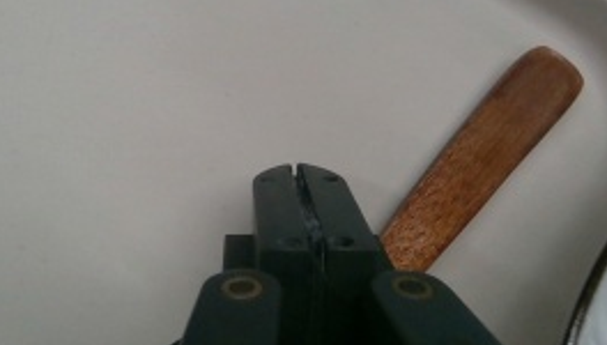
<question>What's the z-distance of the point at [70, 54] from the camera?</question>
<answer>~12.6 centimeters</answer>
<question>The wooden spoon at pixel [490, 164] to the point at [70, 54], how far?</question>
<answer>~10.8 centimeters</answer>
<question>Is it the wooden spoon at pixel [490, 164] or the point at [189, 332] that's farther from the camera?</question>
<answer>the wooden spoon at pixel [490, 164]</answer>
